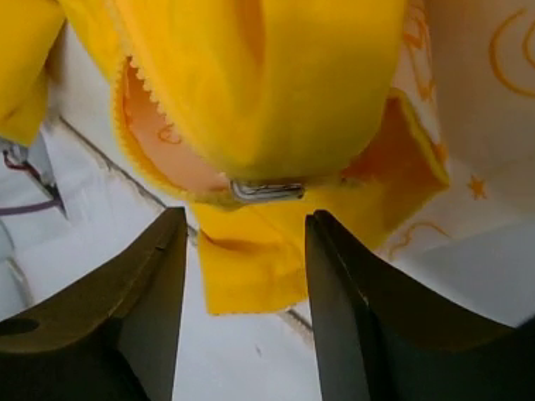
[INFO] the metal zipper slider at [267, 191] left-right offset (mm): right 5
